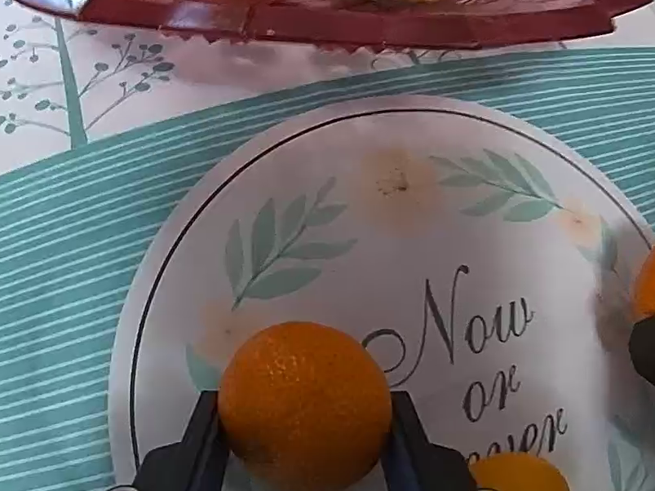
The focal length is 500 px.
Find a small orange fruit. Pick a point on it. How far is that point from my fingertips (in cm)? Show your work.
Where the fingertips would meet: pixel (295, 411), depth ~ 13.1 cm
Small orange fruit: pixel (301, 395), depth ~ 9.6 cm
Ahead = object depth - fingertip depth = 9.6 - 13.1 = -3.5 cm
Right of the fingertips ~ 0.1 cm
Down from the fingertips ~ -1.2 cm
Distance = sqrt(ahead**2 + right**2 + down**2) = sqrt((-3.5)**2 + 0.1**2 + (-1.2)**2) = 3.7 cm
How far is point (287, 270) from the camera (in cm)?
14.5
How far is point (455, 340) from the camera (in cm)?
14.1
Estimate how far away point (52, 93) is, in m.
0.16
